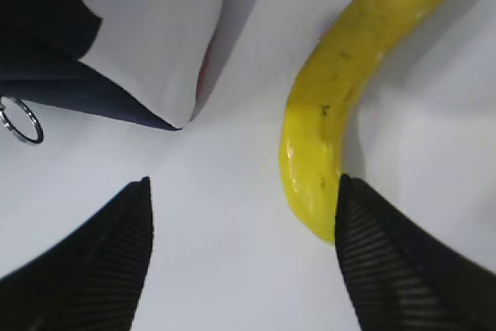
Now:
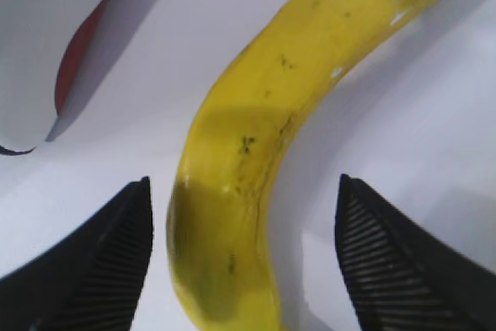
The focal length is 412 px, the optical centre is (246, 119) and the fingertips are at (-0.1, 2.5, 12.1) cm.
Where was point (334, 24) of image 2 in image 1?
[374, 26]
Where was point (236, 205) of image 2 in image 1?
[322, 147]
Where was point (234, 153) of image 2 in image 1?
[317, 116]
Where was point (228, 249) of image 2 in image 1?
[319, 174]
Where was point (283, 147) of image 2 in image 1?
[347, 109]
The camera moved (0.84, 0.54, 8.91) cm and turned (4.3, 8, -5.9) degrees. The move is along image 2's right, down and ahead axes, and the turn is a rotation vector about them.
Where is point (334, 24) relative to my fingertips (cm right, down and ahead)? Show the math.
Match in image 1: (374, 26)
Lens distortion: small
With the camera's turn undone = (374, 26) rotated by (-4.3, -8, 5.9) degrees = (319, 71)
Disparity in y = 71 - 24 = 47 px
Pixels from centre = 71 - 119 = -48 px
Depth = (focal length * move down - pixels from centre * move ahead) / disparity = (412 * 0.54 - (-48) * 8.91) / 47 = (222.48 - (-427.68)) / 47 = 650.16 / 47 = 13.8 cm
Right of the camera = (x - centre x) * depth / focal length = (334 - 246) * 13.8 / 412 = 2.9 cm
Down from the camera = (y - centre y) * depth / focal length = (24 - 119) * 13.8 / 412 = -3.2 cm
Offset = (right, down, depth) - fingertips = (2.9, -3.2, 13.8) - (-0.1, 2.5, 12.1) = (3.0, -5.7, 1.7) cm
If I closed now, would that point be between the fingertips? no
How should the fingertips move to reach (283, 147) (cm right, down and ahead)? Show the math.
Match in image 1: (347, 109)
Lens distortion: small
With the camera's turn undone = (347, 109) rotated by (-4.3, -8, 5.9) degrees = (287, 147)
Disparity in x = 287 - 283 = 4 px, too small to triangulate
Depth ≈ 13.9 cm
Right of the camera = (x - centre x) * depth / focal length = (283 - 246) * 13.9 / 412 = 1.2 cm
Down from the camera = (y - centre y) * depth / focal length = (147 - 119) * 13.9 / 412 = 0.9 cm
Offset = (right, down, depth) - fingertips = (1.2, 0.9, 13.9) - (-0.1, 2.5, 12.1) = (1.3, -1.6, 1.8) cm
If I closed now, would that point be between the fingertips? no
